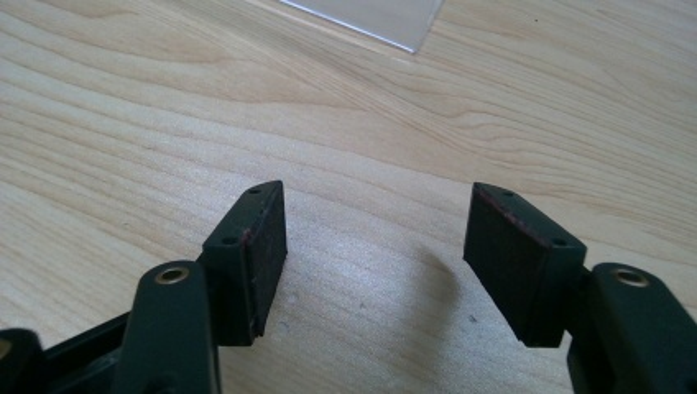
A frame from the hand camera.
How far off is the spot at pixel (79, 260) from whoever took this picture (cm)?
About 10.2 cm
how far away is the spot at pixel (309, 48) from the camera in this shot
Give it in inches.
About 6.4 in
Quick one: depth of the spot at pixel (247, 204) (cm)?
About 8.2 cm
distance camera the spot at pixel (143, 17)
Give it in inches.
About 6.2 in
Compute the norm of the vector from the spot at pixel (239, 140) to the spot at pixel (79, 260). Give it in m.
About 0.062 m
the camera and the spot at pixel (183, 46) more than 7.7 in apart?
No
